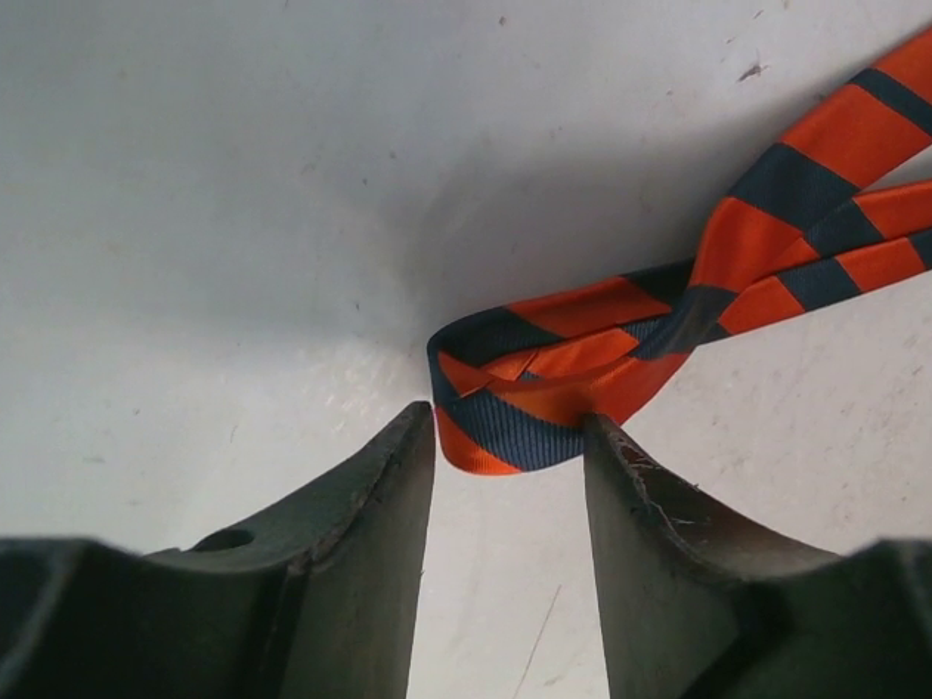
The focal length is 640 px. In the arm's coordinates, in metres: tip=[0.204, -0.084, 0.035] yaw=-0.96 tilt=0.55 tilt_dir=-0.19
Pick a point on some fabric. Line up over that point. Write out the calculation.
Fabric: at (547, 359)
Where the gripper would land: (503, 425)
Offset right in the image: about 0.018 m
Offset up in the image: about 0.005 m
Image right, in the arm's axes = (cos(yaw), sin(yaw)) = (cos(-0.96), sin(-0.96)) = (0.574, -0.819)
Image up, in the arm's axes = (-sin(yaw), cos(yaw)) = (0.819, 0.574)
Move = offset right * image right + offset up * image up = 0.018 * (0.574, -0.819) + 0.005 * (0.819, 0.574) = (0.014, -0.012) m
New position = tip + move = (0.204, -0.084) + (0.014, -0.012) = (0.218, -0.096) m
Distance to move = sqrt(0.014^2 + (-0.012)^2) = 0.018 m
Lined up before moving (within 0.02 m)? 0.018 < 0.02, so yes
